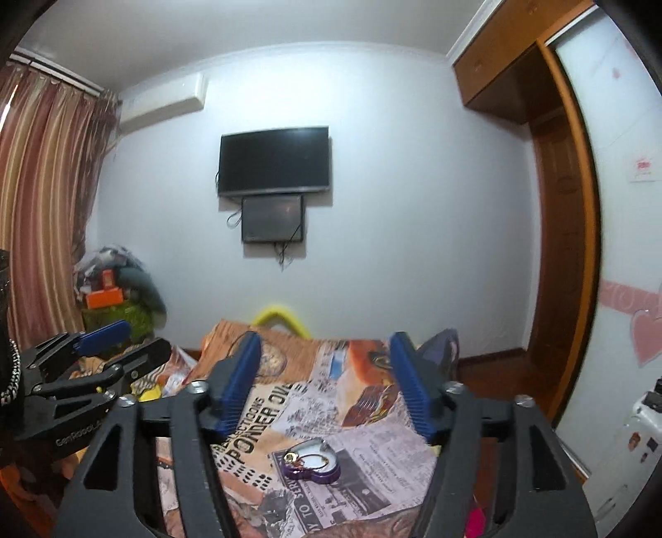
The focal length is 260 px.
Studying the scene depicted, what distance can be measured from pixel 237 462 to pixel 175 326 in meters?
1.642

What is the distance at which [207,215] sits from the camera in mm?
1586

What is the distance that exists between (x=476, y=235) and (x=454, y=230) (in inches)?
7.48

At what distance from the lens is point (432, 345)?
1.503 m

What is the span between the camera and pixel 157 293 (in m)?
1.576

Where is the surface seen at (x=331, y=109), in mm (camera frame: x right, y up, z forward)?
(63, 1111, 1481)

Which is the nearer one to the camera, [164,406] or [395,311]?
[164,406]

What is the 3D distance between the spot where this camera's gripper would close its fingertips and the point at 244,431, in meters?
0.474

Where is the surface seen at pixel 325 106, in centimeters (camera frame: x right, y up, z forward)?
(1.9, 113.6, 147.9)

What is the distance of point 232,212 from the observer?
158.4 centimetres

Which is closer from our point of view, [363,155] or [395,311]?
[363,155]

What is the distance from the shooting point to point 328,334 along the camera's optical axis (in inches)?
66.31

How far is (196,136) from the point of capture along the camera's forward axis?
59.30 inches

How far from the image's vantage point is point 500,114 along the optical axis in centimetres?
136.4

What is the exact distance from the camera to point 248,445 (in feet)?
1.333

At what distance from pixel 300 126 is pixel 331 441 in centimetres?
163.4

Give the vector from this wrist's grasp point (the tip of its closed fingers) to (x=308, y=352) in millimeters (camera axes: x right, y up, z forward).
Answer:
(-57, -275, 843)

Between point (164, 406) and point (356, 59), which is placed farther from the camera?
point (356, 59)

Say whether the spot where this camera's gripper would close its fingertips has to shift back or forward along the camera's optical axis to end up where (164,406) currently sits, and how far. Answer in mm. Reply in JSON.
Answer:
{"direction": "back", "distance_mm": 56}

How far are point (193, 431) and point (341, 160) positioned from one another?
167.0 centimetres

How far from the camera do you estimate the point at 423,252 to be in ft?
5.251

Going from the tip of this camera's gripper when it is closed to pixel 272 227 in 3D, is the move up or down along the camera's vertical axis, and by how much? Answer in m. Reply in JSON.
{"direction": "up", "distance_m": 0.315}

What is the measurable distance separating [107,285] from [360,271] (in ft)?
5.486

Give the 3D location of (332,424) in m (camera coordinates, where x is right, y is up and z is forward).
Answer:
(0.024, -0.342, 0.506)

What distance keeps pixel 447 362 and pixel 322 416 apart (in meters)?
1.172
